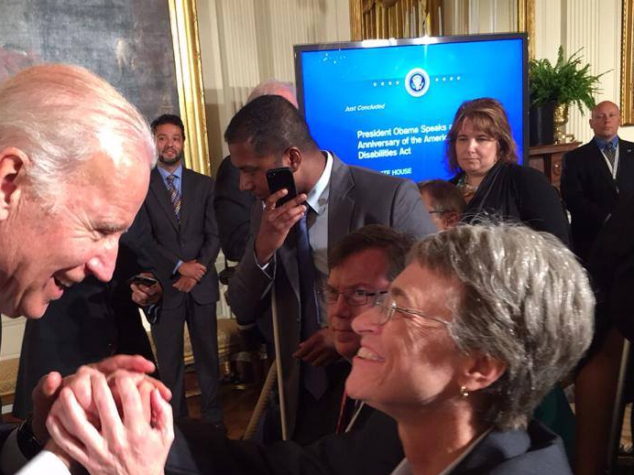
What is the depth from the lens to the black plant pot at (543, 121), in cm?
662.9
